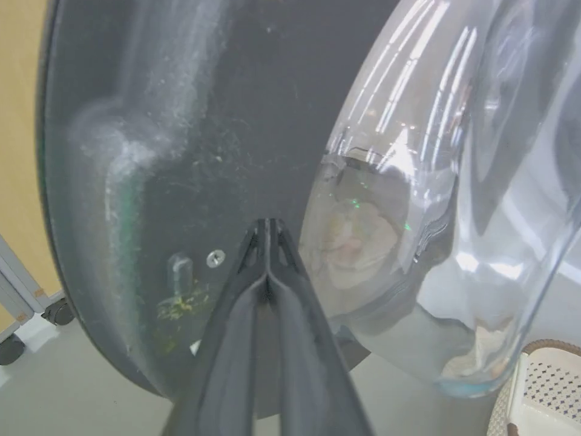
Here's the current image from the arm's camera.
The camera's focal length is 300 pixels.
Q: Would pixel 572,278 be farther from the viewpoint than pixel 16,323? True or false?
A: false
Q: Compute the depth of pixel 557,333 in camera coordinates.
A: Pixel 557,333 appears at a camera distance of 50.1cm.
Q: What depth would a depth sensor at the camera report for pixel 100,386?
A: The camera sees pixel 100,386 at a depth of 58.3cm.
Q: How long would a straight line from pixel 572,278 to pixel 16,323 be?
A: Straight-line distance, pixel 572,278 to pixel 16,323: 105.5cm.
